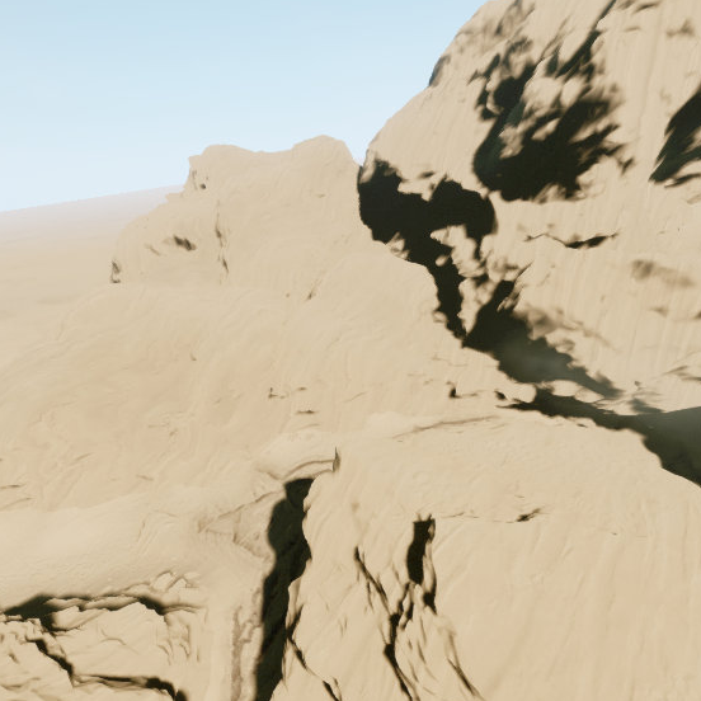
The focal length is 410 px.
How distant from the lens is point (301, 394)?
41551 millimetres

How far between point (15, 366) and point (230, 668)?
31.6 metres

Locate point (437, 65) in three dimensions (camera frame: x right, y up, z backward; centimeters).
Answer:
(1150, 3831, -5314)

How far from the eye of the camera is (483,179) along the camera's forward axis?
1665 inches

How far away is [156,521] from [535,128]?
46701 millimetres

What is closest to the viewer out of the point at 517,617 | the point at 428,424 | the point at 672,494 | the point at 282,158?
the point at 517,617

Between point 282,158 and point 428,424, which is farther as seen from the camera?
point 282,158

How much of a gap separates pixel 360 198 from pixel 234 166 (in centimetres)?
2016

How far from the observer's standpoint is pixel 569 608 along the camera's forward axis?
16.7 m

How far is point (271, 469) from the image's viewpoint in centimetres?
3896

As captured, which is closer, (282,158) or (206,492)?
(206,492)

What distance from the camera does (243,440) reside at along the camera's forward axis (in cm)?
4006

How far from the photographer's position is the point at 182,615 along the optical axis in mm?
23350

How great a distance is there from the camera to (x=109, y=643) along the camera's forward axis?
19043mm

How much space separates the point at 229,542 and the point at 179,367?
17920mm

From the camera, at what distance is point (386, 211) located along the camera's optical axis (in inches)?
2227

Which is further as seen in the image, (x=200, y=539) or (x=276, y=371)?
(x=276, y=371)

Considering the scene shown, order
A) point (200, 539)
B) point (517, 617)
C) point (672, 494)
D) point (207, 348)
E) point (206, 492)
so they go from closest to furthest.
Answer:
1. point (517, 617)
2. point (672, 494)
3. point (200, 539)
4. point (206, 492)
5. point (207, 348)

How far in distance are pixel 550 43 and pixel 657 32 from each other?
1103cm

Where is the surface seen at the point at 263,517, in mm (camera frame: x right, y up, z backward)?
(-7332, -13724, -34102)

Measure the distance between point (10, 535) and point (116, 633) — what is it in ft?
71.2

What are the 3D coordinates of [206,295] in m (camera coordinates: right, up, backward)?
(-17.29, 6.68, -47.25)

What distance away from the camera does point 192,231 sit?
178 feet
